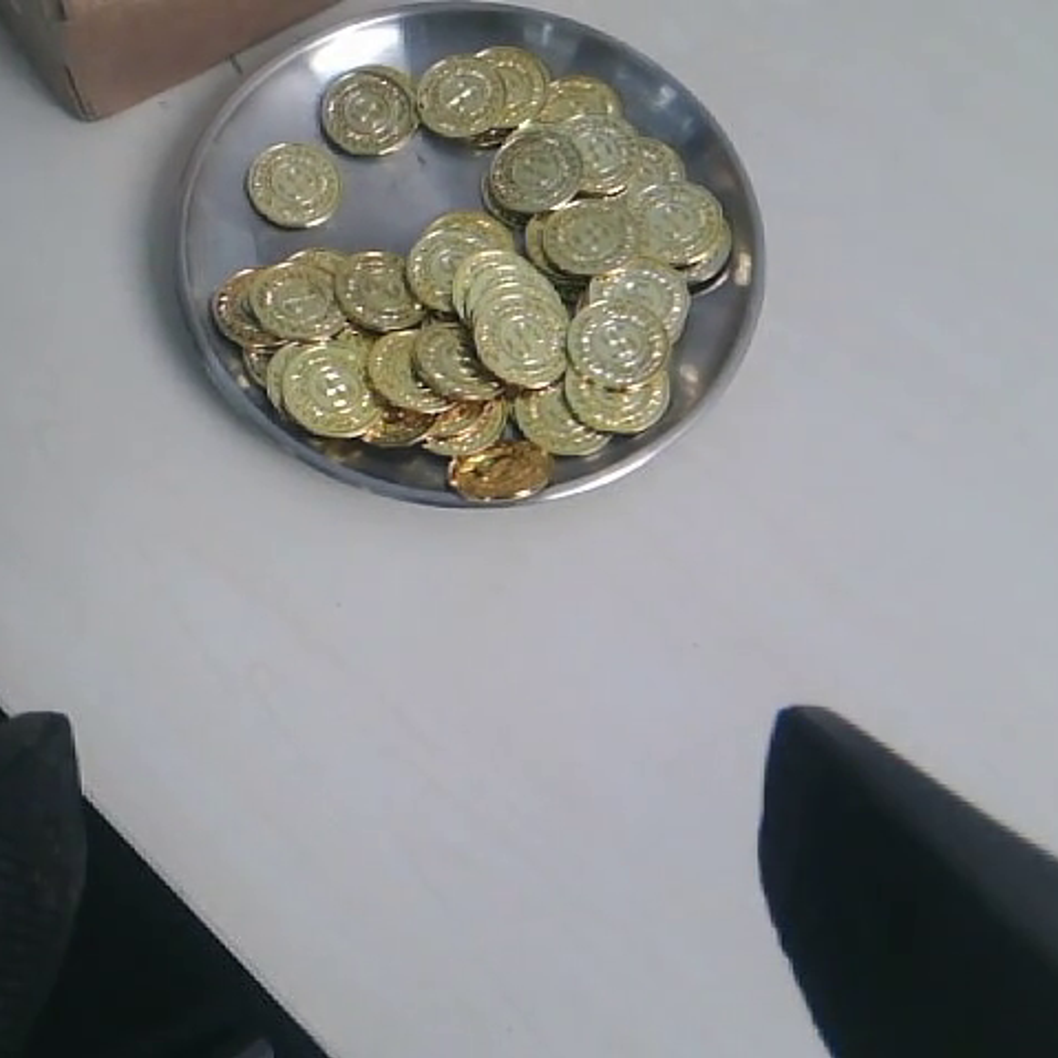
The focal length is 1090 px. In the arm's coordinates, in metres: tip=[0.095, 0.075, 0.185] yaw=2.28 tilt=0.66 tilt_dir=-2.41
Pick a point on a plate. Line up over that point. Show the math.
Plate: pixel (208, 166)
Going straight down, the gripper lands at: (412, 814)
Gap right in the picture ≈ -0.077 m
Gap up in the picture ≈ 0.225 m
Picture right, in the arm's axes = (cos(yaw), sin(yaw)) = (cos(2.28), sin(2.28)) = (-0.651, 0.759)
Picture up, in the arm's axes = (-sin(yaw), cos(yaw)) = (-0.759, -0.651)
Move = gap right × picture right + gap up × picture up = -0.077 × (-0.651, 0.759) + 0.225 × (-0.759, -0.651) = (-0.121, -0.205) m
New position = tip + move = (0.095, 0.075) + (-0.121, -0.205) = (-0.026, -0.130) m
Distance to move = √((-0.121)² + (-0.205)²) = 0.238 m
Lined up before the move (within 0.02 m)? 0.238 ≥ 0.02, so no
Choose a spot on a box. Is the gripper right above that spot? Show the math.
Box: pixel (120, 45)
Going straight down, the gripper lands at: (412, 814)
Gap right in the picture ≈ -0.109 m
Gap up in the picture ≈ 0.262 m
Picture right, in the arm's axes = (cos(yaw), sin(yaw)) = (cos(2.28), sin(2.28)) = (-0.651, 0.759)
Picture up, in the arm's axes = (-sin(yaw), cos(yaw)) = (-0.759, -0.651)
Move = gap right × picture right + gap up × picture up = -0.109 × (-0.651, 0.759) + 0.262 × (-0.759, -0.651) = (-0.128, -0.253) m
New position = tip + move = (0.095, 0.075) + (-0.128, -0.253) = (-0.033, -0.178) m
Distance to move = √((-0.128)² + (-0.253)²) = 0.284 m
Lined up (within 0.02 m)? 0.284 ≥ 0.02, so no
